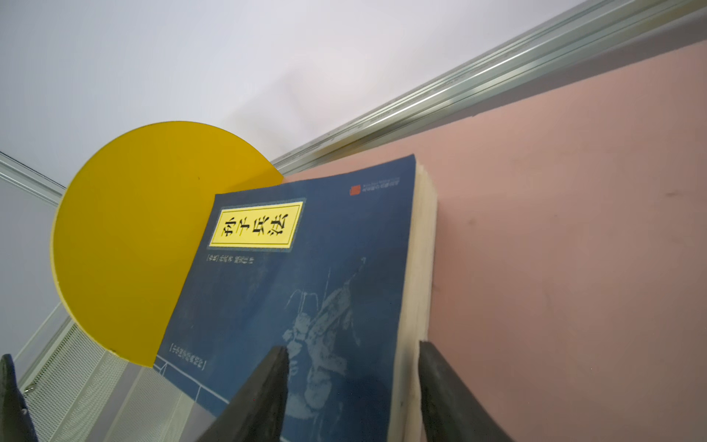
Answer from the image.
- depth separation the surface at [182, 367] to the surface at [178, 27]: 4.0 in
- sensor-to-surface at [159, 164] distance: 7.6 in
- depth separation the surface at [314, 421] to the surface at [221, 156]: 5.3 in
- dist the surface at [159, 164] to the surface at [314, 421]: 7.9 in
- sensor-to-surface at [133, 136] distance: 7.2 in
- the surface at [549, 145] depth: 5.5 in
